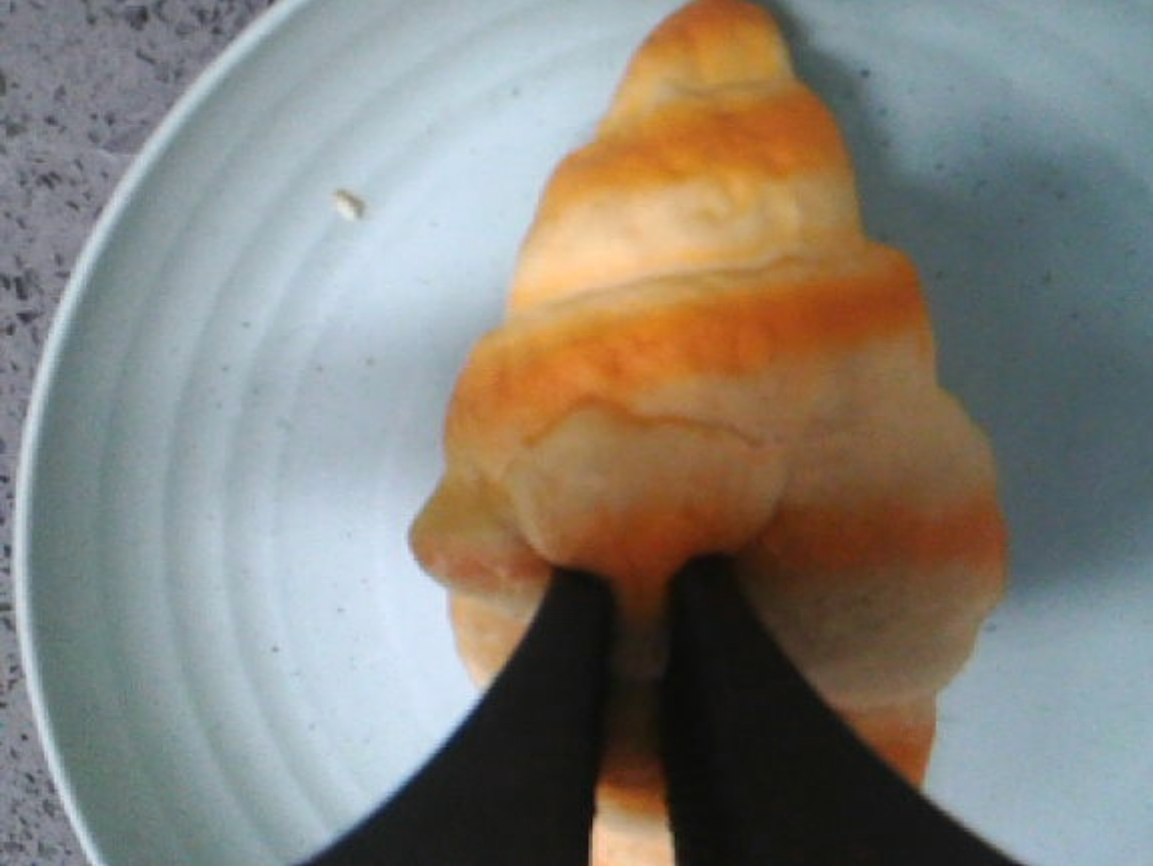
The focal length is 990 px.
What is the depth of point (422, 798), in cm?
6.8
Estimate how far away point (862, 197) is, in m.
0.148
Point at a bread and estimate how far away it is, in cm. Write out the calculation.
Location: (704, 378)
Opposite edges: (423, 564), (930, 334)
Span in pixels = sqrt((930 - 423)**2 + (564 - 334)**2) = 557 px
Physical span ~ 7.5 cm
Distance from the camera = focal length * physical span / span in pixels = 990 * 7.5 / 557 = 13.3 cm
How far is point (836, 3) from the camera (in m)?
0.138
